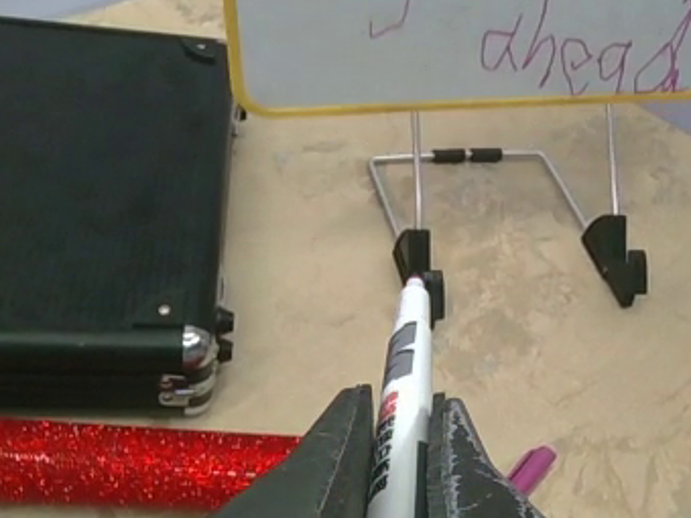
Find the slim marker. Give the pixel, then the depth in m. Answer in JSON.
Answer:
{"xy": [391, 458], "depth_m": 0.128}

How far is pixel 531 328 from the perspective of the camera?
0.516 m

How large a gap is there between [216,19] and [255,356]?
385 millimetres

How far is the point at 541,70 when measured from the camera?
17.32 inches

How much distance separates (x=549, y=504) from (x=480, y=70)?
24.4 centimetres

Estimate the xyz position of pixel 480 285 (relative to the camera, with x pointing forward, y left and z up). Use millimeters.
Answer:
(539, -93, -18)

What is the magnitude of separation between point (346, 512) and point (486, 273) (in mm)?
460

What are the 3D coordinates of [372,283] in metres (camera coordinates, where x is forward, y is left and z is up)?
(0.528, -0.019, -0.016)

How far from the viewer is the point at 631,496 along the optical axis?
0.433 m

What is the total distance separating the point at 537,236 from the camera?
22.90 inches

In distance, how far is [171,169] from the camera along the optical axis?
49.2cm

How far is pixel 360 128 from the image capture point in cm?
64.9

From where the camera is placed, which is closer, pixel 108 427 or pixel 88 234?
pixel 108 427

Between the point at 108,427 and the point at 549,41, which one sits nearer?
the point at 108,427

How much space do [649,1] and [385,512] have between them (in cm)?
38.5

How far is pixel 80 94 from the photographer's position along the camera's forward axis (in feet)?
1.750

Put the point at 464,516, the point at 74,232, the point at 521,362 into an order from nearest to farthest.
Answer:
the point at 464,516 < the point at 74,232 < the point at 521,362

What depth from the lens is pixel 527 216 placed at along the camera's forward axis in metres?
0.596
